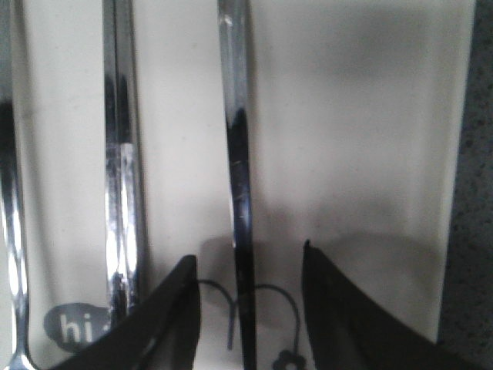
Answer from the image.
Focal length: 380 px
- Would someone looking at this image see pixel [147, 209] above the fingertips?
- Yes
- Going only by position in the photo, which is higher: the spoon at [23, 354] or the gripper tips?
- The gripper tips
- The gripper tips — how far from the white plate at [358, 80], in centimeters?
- 7.3 cm
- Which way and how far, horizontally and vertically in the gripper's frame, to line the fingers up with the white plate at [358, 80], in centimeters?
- Right by 3.4 cm; up by 5.6 cm
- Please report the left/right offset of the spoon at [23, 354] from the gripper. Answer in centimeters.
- Left by 7.9 cm
